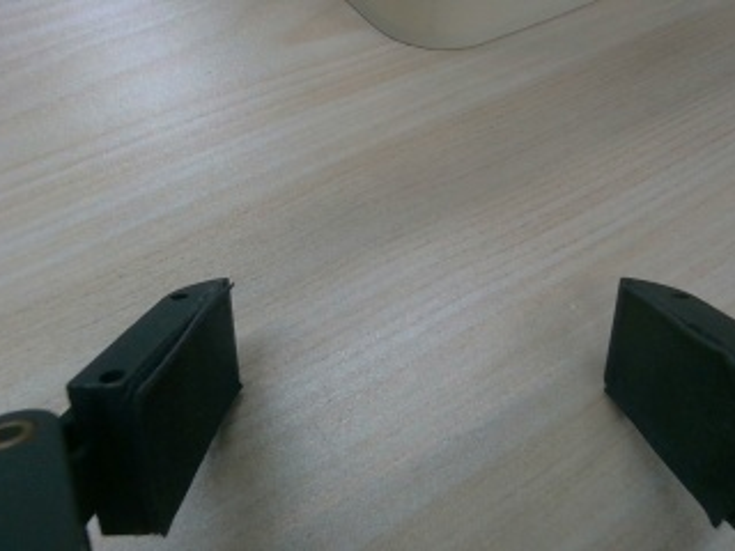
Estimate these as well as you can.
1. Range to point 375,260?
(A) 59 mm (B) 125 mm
(B) 125 mm
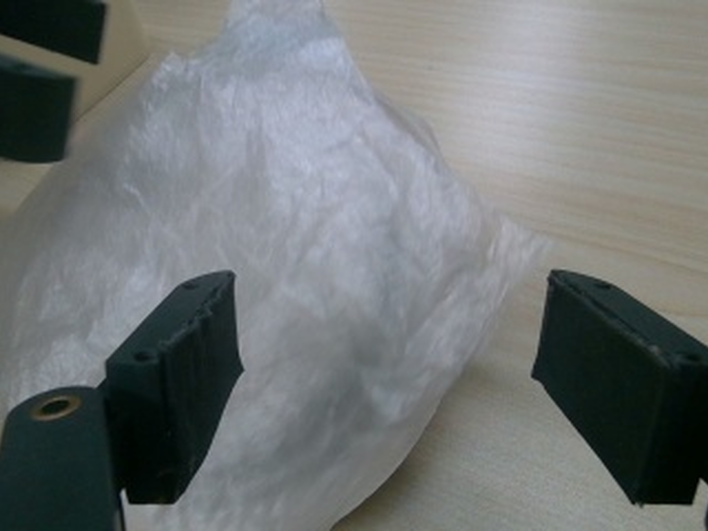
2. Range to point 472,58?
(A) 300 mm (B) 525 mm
(A) 300 mm
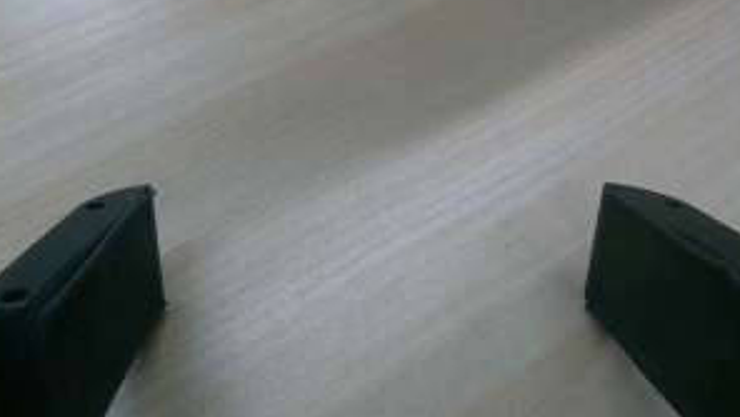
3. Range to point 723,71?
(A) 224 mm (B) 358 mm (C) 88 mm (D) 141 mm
(D) 141 mm
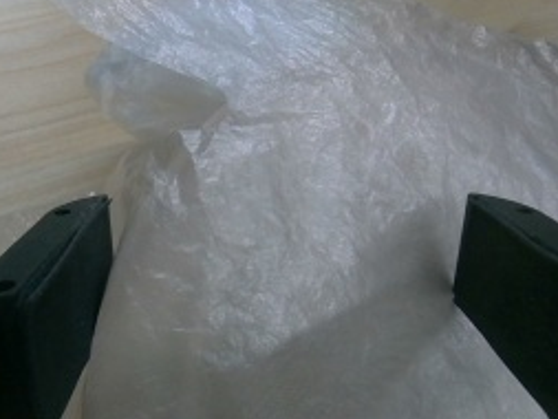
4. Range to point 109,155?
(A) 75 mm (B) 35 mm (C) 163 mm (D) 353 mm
(C) 163 mm
